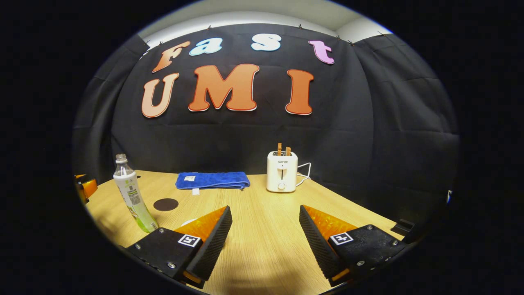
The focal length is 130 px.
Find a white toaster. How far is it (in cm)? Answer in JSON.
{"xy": [281, 171], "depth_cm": 52.9}
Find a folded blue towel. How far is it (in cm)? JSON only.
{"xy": [211, 180], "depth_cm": 59.6}
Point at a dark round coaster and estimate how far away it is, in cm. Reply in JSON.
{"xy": [165, 203], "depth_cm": 34.3}
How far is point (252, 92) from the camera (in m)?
0.66
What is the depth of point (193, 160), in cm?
69.7
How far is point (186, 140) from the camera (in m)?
0.67
